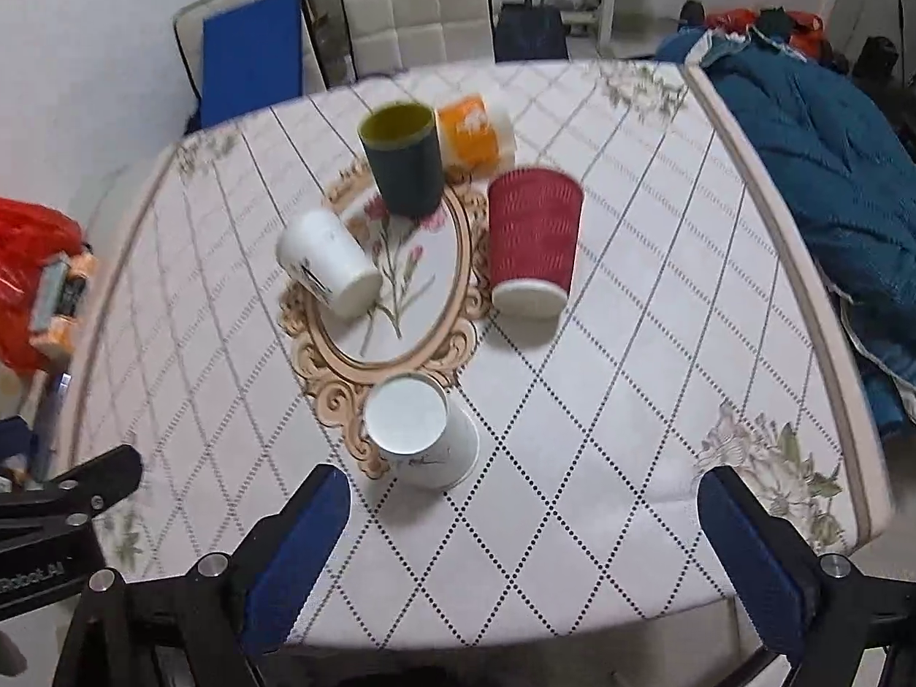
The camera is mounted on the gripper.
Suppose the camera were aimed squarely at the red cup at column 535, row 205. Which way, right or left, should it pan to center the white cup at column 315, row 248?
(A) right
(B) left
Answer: B
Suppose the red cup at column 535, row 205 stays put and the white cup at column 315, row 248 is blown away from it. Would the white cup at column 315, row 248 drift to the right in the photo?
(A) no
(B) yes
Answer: A
